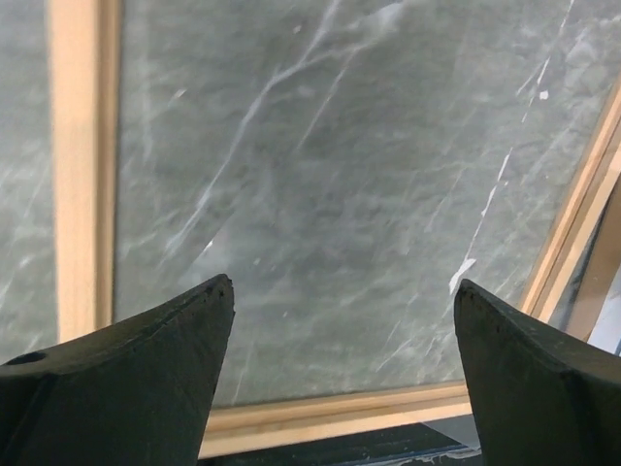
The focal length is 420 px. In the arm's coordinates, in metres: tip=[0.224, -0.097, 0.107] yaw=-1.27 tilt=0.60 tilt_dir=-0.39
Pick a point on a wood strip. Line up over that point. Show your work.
Wood strip: pixel (85, 19)
Going straight down, the gripper lands at: (278, 197)
Error right in the image: about -0.071 m
Error up in the image: about 0.086 m
Image right, in the arm's axes = (cos(yaw), sin(yaw)) = (cos(-1.27), sin(-1.27)) = (0.296, -0.955)
Image up, in the arm's axes = (-sin(yaw), cos(yaw)) = (0.955, 0.296)
Move = error right * image right + error up * image up = -0.071 * (0.296, -0.955) + 0.086 * (0.955, 0.296) = (0.061, 0.093) m
Target = tip + move = (0.224, -0.097) + (0.061, 0.093) = (0.285, -0.004) m
Length of the move = sqrt(0.061^2 + 0.093^2) = 0.111 m
Lined up before the move (within 0.02 m)? 0.111 >= 0.02, so no
